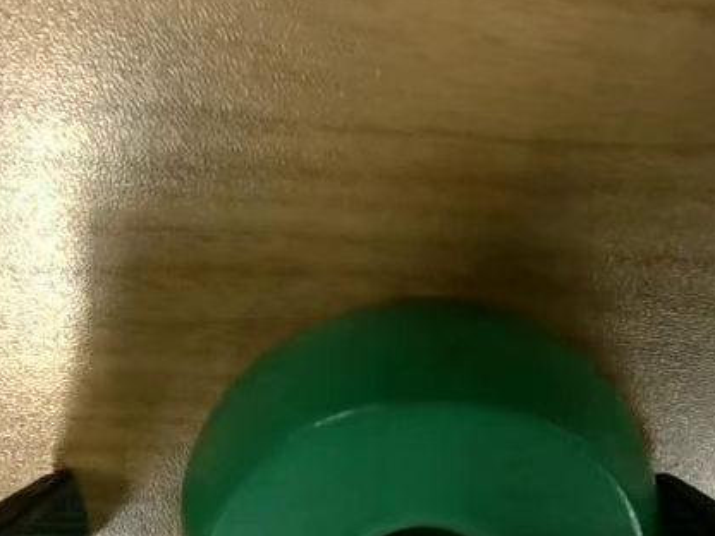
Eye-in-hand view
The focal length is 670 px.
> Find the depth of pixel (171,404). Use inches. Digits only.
3.5
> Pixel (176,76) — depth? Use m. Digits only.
0.073
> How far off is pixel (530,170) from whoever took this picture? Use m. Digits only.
0.078
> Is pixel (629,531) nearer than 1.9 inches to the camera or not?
no
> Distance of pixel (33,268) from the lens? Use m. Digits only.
0.081
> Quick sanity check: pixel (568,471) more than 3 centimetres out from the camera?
yes
